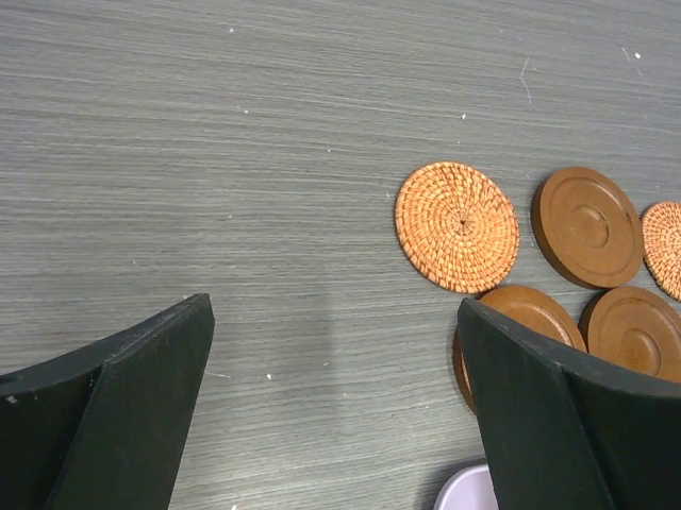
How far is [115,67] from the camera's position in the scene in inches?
11.16

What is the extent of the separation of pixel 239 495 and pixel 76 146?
23.5 centimetres

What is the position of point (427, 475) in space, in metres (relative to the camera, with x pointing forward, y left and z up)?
(0.264, -0.055, -0.140)

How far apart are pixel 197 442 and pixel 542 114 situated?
1.283 ft

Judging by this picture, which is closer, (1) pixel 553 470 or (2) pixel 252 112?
(1) pixel 553 470

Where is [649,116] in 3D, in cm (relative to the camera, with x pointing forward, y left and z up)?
(43.1, -32.3, 14.7)

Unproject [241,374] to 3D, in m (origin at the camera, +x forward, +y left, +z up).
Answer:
(0.250, 0.060, -0.071)

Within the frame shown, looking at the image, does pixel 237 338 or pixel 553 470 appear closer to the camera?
pixel 553 470

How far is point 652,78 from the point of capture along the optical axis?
0.452 m

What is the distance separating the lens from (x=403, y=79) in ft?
1.156

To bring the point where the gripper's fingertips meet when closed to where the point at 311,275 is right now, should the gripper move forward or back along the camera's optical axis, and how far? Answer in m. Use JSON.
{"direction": "forward", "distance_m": 0.131}

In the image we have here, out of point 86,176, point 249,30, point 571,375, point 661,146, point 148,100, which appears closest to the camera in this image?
point 571,375

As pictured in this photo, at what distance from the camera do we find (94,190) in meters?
0.257

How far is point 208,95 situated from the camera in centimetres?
29.7

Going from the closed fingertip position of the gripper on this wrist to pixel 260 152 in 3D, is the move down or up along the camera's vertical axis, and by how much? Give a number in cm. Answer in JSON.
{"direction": "up", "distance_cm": 9.1}

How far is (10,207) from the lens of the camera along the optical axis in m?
0.241

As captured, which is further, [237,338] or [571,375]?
[237,338]

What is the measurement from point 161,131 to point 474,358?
0.820ft

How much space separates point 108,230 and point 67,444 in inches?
8.38

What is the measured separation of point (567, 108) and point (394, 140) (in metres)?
0.196

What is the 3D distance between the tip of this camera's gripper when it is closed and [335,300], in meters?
0.131

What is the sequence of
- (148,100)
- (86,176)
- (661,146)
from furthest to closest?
(661,146) > (148,100) > (86,176)

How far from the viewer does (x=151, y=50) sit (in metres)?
0.295

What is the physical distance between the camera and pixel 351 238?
0.972ft

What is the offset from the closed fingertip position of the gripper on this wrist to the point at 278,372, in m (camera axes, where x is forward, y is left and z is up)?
(0.107, 0.036, -0.054)

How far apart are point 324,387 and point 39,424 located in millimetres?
210

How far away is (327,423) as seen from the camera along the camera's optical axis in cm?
25.6
